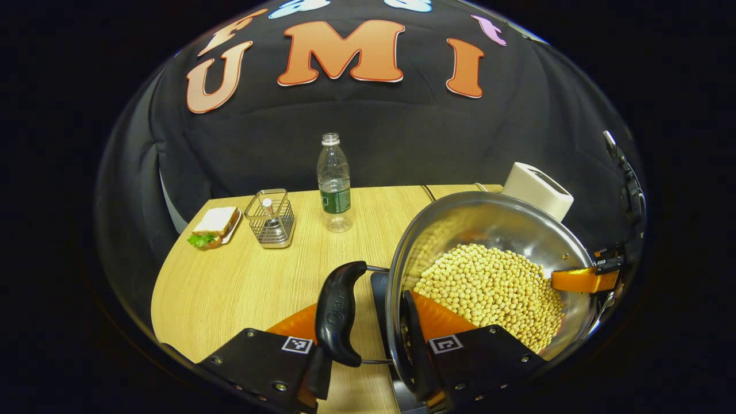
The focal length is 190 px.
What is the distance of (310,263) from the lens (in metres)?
0.217

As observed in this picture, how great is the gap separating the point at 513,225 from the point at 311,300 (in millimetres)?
261

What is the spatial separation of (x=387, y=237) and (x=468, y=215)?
0.397 ft

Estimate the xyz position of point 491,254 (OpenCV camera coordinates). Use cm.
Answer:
(15.5, 6.3, 18.8)

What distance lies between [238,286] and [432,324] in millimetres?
220

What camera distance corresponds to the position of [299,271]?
8.06 inches

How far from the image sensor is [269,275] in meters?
0.194

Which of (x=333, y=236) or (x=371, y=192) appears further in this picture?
(x=371, y=192)

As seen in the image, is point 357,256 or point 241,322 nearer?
point 241,322

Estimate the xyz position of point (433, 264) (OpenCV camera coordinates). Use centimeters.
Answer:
(6.8, 6.4, 17.6)

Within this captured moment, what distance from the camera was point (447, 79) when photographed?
0.349 meters

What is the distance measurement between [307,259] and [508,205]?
0.260m

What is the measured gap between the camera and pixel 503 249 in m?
0.194

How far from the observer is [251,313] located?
0.475 ft

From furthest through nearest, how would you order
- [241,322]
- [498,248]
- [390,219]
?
[390,219]
[498,248]
[241,322]

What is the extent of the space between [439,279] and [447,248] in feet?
0.140

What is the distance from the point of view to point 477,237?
19.6 centimetres

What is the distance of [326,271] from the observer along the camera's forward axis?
0.208 metres

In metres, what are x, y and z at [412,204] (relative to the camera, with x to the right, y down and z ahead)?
(0.083, -0.013, 0.333)

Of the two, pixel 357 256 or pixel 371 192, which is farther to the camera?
pixel 371 192

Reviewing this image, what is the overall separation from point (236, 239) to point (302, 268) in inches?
5.21

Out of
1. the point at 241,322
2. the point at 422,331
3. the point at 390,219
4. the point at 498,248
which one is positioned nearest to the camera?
the point at 422,331

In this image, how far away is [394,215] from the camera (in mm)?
304
